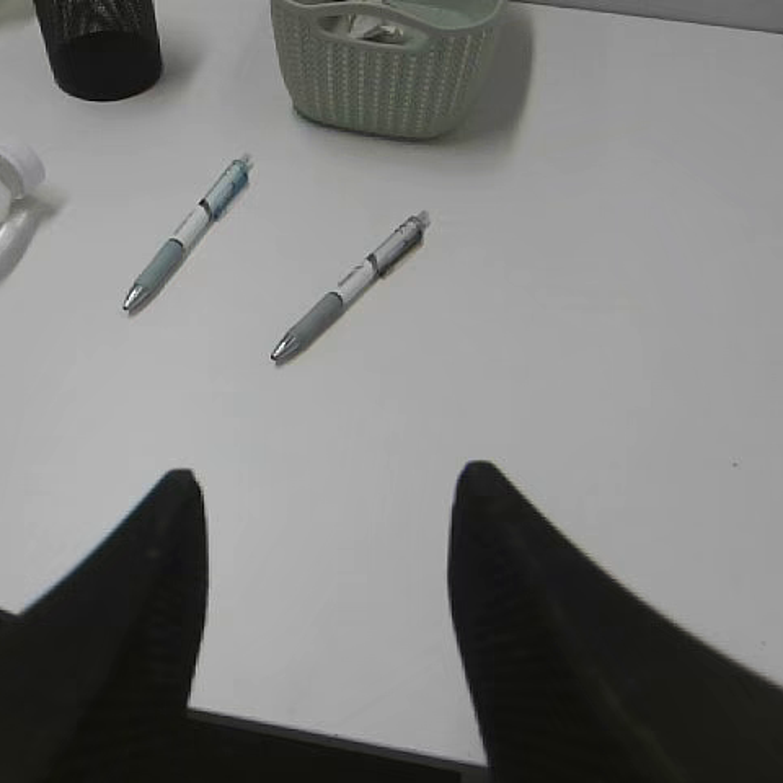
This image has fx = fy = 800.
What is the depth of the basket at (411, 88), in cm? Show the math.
Actual span ≈ 13.3 cm
Opposite edges: (281, 69), (486, 69)
Apparent span = 486 − 281 = 205 px
Depth = focal length × actual span / apparent span = 800 × 13.3 / 205 = 51.9 cm
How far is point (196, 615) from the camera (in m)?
0.111
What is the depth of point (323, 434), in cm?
40.2
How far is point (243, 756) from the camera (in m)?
0.329
